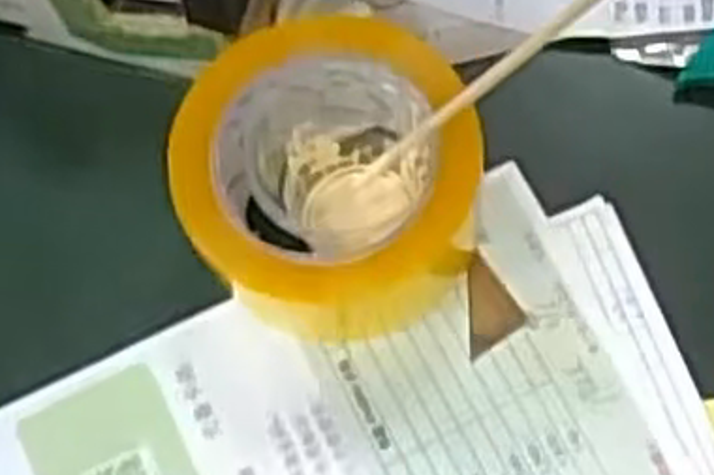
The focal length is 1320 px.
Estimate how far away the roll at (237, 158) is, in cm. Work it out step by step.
Edge pixels: (323, 14), (323, 343)
Physical size ≈ 12.2 cm
Size in pixels = 343 - 14 = 329 px
Distance from the camera = focal length × physical size / size in pixels = 1320 × 12.2 / 329 = 48.9 cm
